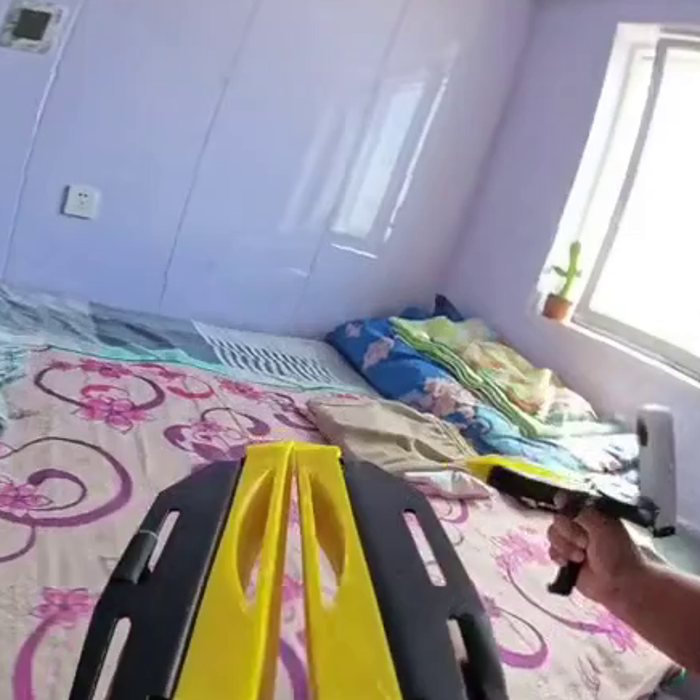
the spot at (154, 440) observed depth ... 0.74 m.
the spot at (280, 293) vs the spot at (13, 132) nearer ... The spot at (13, 132).
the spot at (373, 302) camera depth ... 2.27 m.
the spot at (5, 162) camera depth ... 1.25 m.
